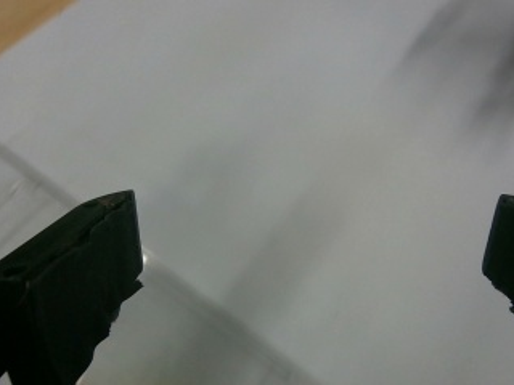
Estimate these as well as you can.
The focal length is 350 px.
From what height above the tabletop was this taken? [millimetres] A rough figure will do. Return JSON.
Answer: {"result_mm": 248}
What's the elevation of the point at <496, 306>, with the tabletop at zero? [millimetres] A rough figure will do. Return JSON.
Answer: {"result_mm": 0}
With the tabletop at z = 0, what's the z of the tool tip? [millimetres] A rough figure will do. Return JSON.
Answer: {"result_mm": 141}
